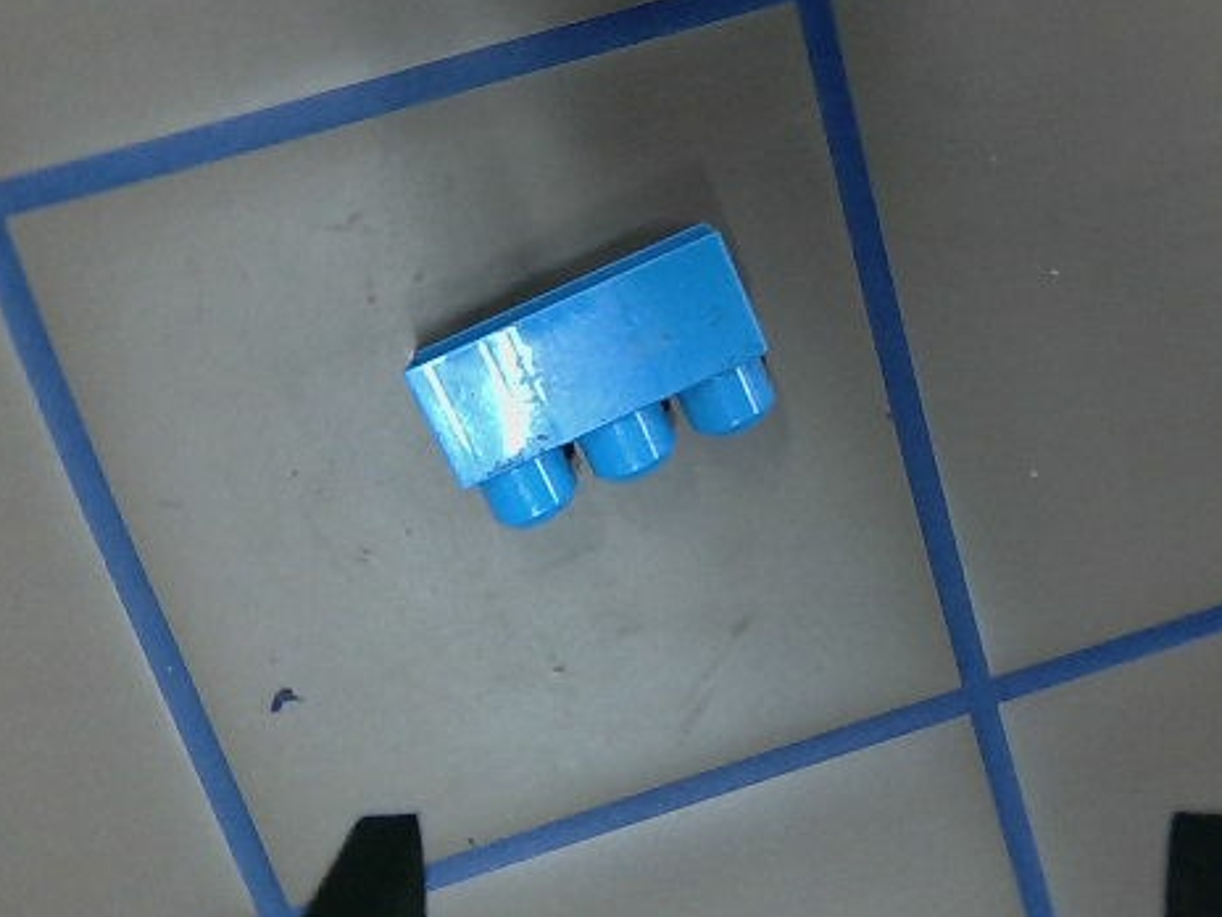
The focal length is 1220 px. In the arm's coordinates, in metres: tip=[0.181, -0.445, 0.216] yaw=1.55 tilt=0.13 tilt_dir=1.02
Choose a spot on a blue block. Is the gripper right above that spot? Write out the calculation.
Blue block: pixel (580, 367)
Going straight down, the gripper lands at: (670, 457)
Offset right in the image ≈ -0.027 m
Offset up in the image ≈ 0.033 m
Image right, in the arm's axes = (cos(yaw), sin(yaw)) = (cos(1.55), sin(1.55)) = (0.021, 1.000)
Image up, in the arm's axes = (-sin(yaw), cos(yaw)) = (-1.000, 0.021)
Move = offset right × image right + offset up × image up = -0.027 × (0.021, 1.000) + 0.033 × (-1.000, 0.021) = (-0.034, -0.026) m
New position = tip + move = (0.181, -0.445) + (-0.034, -0.026) = (0.147, -0.471) m
Length of the move = √((-0.034)² + (-0.026)²) = 0.043 m
Lined up (within 0.02 m)? 0.043 ≥ 0.02, so no
